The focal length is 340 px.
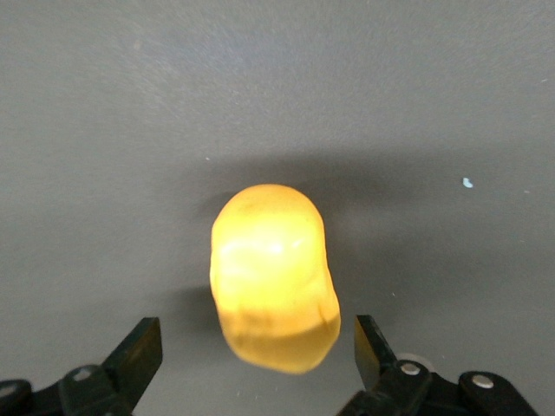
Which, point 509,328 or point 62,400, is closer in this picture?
point 62,400

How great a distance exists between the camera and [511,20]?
0.510 ft

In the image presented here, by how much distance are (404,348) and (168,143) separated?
0.572 feet

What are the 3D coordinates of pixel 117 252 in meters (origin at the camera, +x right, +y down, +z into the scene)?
(-0.087, 0.022, 0.178)

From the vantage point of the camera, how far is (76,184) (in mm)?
169

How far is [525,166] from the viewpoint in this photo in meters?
0.17

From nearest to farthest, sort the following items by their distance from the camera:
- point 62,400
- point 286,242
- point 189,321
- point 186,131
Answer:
1. point 62,400
2. point 286,242
3. point 186,131
4. point 189,321

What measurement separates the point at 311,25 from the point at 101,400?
163 mm

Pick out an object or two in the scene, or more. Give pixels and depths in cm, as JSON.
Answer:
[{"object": "potato", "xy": [273, 277], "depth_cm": 13.9}]

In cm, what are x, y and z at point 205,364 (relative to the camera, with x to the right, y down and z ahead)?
(-4.3, 8.9, 19.6)

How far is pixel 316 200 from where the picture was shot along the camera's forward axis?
175 millimetres

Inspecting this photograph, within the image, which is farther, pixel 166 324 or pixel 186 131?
pixel 166 324

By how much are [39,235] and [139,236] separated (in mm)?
52

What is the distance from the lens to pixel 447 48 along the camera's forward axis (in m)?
0.16

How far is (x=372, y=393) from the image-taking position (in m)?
0.09

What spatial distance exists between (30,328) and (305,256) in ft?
0.54

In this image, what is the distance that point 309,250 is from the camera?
14.1 centimetres

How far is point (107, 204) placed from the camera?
17.2 centimetres
